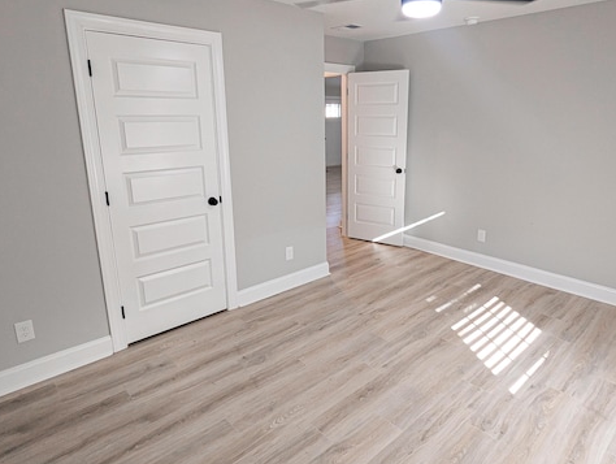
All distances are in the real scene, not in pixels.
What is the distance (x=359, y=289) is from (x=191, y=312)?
1495 mm

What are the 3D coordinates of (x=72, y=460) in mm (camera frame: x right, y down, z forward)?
(-1116, 1087, 2080)

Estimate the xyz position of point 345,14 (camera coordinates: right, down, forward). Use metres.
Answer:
(0.34, -1.96, 3.38)

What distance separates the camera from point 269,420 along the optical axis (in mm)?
2237

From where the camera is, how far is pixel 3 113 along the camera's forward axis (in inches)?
89.5

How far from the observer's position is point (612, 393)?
2218 millimetres

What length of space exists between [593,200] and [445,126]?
1639mm

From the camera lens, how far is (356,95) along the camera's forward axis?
4.69m

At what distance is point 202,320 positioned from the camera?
3321mm

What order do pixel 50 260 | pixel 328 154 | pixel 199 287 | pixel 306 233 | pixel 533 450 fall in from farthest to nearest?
pixel 328 154
pixel 306 233
pixel 199 287
pixel 50 260
pixel 533 450

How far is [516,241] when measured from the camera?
3.80 meters

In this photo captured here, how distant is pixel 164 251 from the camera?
302 centimetres

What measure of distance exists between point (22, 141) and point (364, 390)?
244 centimetres

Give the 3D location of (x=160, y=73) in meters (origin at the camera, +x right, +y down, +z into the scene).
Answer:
(-1.00, -1.09, 2.72)

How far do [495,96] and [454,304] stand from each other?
2081 millimetres

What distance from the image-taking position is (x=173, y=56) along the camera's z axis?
2.74 meters

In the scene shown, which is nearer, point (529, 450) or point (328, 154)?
point (529, 450)

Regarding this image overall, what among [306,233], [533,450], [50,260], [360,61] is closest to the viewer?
[533,450]

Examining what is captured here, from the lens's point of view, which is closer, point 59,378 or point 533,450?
point 533,450

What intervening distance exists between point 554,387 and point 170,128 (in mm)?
3030

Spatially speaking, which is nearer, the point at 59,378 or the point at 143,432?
the point at 143,432

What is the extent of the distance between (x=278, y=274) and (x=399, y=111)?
2354mm

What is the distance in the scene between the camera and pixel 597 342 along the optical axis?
271 cm
